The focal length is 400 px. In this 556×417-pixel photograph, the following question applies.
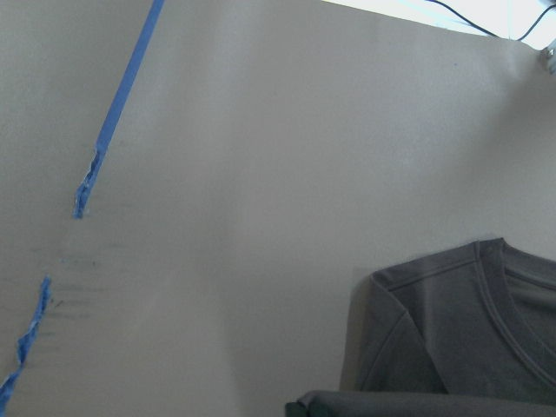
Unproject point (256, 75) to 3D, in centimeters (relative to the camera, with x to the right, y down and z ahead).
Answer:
(-1.9, -11.8, 35.0)

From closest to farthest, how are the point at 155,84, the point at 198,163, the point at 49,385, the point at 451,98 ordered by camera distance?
the point at 49,385 < the point at 198,163 < the point at 155,84 < the point at 451,98

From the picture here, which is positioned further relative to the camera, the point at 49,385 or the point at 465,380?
the point at 465,380

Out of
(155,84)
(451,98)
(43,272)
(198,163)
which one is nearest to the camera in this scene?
(43,272)

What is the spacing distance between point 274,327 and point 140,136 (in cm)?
17.9

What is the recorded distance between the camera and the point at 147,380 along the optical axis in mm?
258

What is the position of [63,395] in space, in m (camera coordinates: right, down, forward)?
(-0.133, 0.115, 0.250)

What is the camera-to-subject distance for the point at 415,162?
0.336 metres

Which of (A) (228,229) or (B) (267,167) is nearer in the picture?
(A) (228,229)

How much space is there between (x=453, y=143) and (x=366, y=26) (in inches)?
5.51

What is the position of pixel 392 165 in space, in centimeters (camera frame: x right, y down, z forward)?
(9.4, -3.7, 33.3)

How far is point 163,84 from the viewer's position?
337mm

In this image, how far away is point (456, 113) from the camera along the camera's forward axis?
0.358 meters

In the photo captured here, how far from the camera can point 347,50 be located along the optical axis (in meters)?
0.370

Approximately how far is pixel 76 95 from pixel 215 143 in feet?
0.391

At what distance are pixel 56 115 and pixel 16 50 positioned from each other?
0.244ft

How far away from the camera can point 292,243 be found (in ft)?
0.986

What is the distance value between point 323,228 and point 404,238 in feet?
0.207

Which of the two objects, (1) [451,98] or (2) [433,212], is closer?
(2) [433,212]

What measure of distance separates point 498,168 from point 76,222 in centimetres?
33.8

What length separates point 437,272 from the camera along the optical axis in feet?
0.989

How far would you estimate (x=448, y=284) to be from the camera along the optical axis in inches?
11.78

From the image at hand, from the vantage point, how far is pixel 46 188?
0.295 metres
